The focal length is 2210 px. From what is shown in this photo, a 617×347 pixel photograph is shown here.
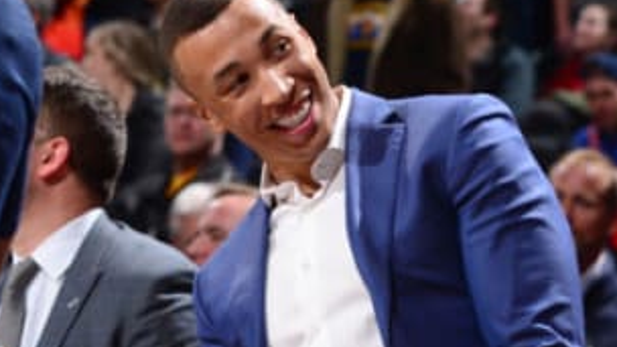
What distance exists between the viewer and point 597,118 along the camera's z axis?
9806 mm

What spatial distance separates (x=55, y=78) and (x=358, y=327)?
1442 millimetres

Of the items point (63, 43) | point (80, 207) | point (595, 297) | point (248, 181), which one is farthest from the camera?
point (63, 43)

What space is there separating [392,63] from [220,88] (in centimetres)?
483

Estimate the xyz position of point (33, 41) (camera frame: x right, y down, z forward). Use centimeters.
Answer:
(-32, -16, 263)

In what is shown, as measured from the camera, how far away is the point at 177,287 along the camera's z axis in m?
4.66

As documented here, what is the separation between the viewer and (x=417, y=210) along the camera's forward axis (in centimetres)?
366

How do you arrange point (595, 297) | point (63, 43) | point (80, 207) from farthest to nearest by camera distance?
1. point (63, 43)
2. point (595, 297)
3. point (80, 207)

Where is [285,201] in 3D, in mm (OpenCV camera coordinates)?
(-41, 50, 3887)

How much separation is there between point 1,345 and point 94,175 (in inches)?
16.7

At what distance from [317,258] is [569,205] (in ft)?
11.7

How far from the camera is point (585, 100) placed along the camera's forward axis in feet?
33.0

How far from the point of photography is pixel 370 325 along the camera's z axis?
11.9ft

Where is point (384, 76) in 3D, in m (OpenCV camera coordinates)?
(0.30, -0.38, 8.62)

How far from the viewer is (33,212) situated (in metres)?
4.78

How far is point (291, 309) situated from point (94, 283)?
3.24 feet

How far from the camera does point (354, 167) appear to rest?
3.75m

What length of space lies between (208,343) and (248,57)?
0.51 metres

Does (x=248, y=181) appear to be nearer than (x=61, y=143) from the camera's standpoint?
No

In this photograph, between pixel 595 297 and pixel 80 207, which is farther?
pixel 595 297

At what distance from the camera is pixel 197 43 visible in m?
3.93

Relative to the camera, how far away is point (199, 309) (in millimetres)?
3940
